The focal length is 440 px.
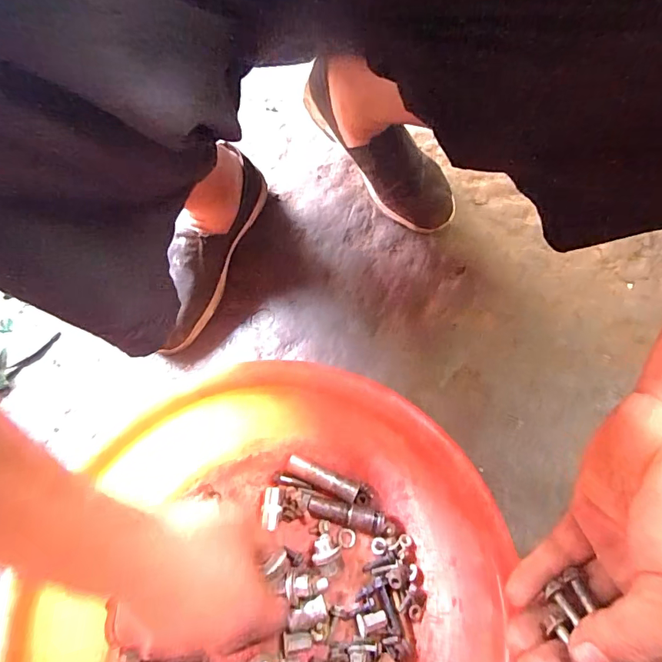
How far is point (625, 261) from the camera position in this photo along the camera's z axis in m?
0.582

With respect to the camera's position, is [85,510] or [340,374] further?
[340,374]

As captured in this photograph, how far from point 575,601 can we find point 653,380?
0.400 ft

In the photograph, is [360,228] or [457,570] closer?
[457,570]

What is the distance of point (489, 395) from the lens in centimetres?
50.6

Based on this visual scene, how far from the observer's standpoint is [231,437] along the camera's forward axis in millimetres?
453

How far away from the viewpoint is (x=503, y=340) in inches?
21.12

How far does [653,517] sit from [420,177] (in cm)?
51.0

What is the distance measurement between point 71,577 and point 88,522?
0.028 metres

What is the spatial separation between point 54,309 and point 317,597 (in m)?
0.326

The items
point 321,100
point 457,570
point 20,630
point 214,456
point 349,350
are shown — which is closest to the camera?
point 20,630

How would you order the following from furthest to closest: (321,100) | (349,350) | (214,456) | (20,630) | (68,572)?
(321,100) > (349,350) > (214,456) > (20,630) > (68,572)

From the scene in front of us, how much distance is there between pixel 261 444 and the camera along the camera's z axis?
46.2cm

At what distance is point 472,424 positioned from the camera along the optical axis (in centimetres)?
49.0

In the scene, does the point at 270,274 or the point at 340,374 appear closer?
the point at 340,374

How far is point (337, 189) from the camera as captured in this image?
2.129ft

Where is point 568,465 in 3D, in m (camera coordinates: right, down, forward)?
(0.255, 0.144, 0.472)

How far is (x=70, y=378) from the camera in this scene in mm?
533

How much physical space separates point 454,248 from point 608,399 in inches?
10.20

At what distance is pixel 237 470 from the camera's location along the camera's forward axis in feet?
1.524

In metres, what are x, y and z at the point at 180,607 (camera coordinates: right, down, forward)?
(-0.093, 0.170, 0.272)

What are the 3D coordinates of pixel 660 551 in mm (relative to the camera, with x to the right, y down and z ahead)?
(129, 86, 172)

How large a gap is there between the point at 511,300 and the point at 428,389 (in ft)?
0.544
